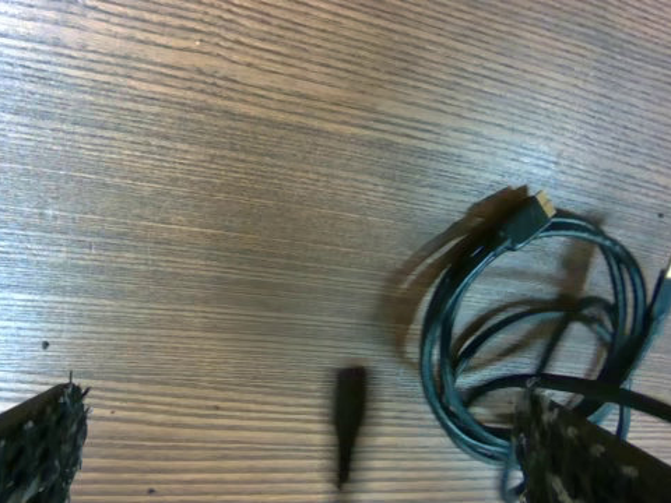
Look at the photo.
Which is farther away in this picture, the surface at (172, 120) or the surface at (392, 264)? The surface at (392, 264).
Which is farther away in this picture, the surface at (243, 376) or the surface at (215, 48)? The surface at (243, 376).
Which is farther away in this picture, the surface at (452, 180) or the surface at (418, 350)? The surface at (418, 350).
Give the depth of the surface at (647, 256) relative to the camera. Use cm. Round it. 24 centimetres.
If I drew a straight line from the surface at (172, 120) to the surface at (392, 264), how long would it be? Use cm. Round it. 11 centimetres.
